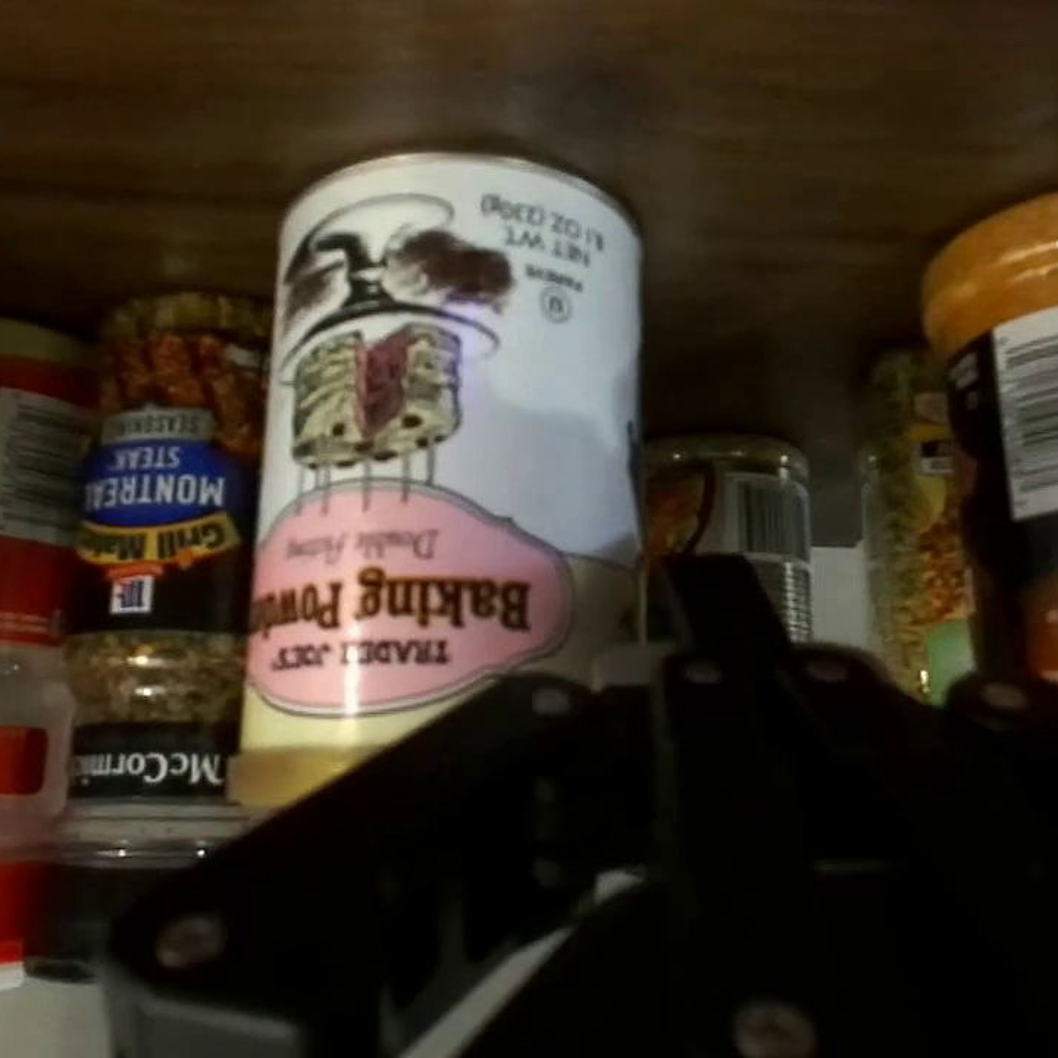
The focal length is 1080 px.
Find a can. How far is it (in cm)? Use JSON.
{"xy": [445, 545], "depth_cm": 15.3}
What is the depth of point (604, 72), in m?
0.151
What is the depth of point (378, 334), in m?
0.162
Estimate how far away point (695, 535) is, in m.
0.291
